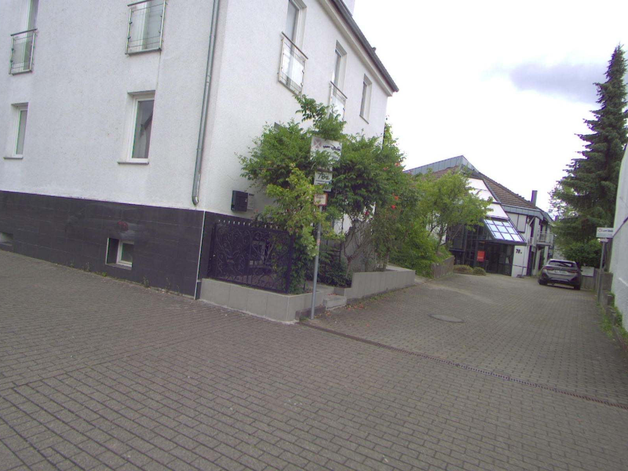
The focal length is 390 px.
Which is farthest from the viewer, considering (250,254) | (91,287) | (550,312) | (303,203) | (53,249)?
(550,312)

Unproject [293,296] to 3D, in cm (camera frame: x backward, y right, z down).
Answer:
(-676, -36, 102)

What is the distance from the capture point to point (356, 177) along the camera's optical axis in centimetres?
677

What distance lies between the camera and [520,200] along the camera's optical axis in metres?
33.1

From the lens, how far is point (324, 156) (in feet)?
20.0

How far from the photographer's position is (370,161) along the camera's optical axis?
6.68 metres

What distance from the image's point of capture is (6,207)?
32.8 ft

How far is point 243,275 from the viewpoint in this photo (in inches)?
265

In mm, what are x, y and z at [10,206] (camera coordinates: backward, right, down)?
(-9988, -7878, -721)

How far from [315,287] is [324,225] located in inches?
94.3

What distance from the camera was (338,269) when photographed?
30.0 ft

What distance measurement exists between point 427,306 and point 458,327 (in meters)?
2.15

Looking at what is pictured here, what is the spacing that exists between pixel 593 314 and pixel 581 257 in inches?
716

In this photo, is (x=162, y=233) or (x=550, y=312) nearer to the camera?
(x=162, y=233)

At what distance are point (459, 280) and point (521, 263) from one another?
1761 cm

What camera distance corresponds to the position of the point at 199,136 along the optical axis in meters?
7.01

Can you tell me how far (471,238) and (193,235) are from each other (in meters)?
28.2

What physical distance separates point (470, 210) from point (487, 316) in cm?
957

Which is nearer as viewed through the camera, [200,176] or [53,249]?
[200,176]

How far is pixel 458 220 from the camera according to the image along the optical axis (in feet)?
60.4

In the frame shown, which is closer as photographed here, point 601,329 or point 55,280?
point 55,280

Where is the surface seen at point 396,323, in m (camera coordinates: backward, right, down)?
(-7.20, 1.54, 1.58)

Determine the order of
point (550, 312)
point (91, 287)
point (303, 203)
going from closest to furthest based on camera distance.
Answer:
point (303, 203) → point (91, 287) → point (550, 312)
